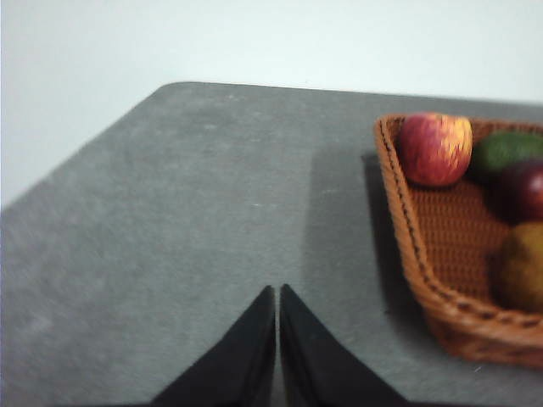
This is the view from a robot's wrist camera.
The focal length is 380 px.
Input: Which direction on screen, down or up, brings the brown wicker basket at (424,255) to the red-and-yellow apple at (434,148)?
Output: up
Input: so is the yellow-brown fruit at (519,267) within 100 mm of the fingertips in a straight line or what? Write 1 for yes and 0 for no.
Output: 0
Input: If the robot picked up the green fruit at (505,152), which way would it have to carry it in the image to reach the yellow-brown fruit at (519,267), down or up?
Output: down
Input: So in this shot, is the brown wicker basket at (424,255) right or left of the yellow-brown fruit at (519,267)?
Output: left
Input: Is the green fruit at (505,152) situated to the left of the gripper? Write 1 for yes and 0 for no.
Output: 0
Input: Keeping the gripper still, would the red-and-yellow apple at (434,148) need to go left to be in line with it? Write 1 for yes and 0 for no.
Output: 1
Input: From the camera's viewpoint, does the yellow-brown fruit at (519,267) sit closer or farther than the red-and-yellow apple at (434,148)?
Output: closer
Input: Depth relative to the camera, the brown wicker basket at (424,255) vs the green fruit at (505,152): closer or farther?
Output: closer
